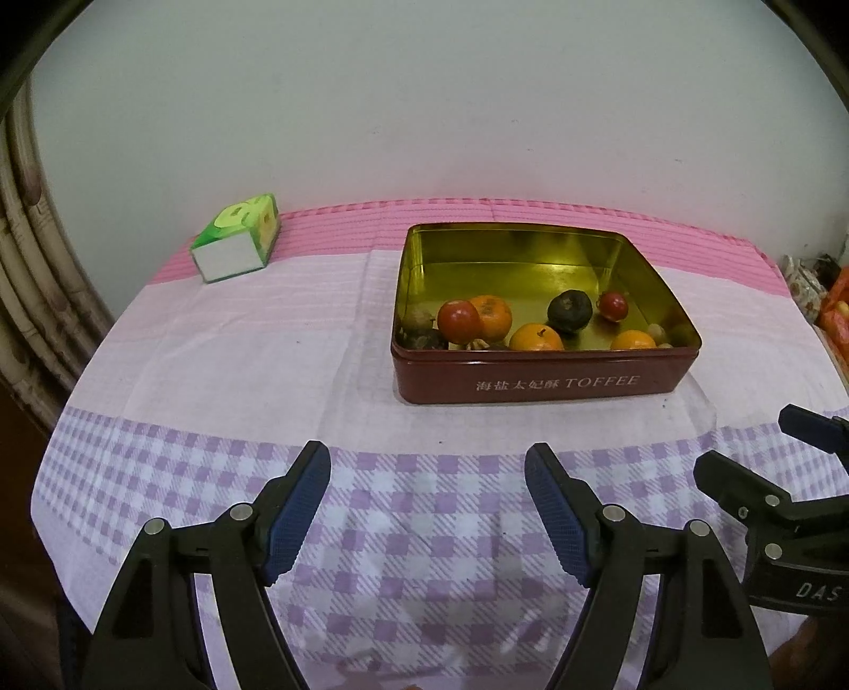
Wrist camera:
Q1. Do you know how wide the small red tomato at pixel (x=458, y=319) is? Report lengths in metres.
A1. The width across the small red tomato at pixel (x=458, y=319) works out to 0.029 m.

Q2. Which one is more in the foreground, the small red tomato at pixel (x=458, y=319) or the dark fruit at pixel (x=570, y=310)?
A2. Checking the small red tomato at pixel (x=458, y=319) against the dark fruit at pixel (x=570, y=310), the one with less depth is the small red tomato.

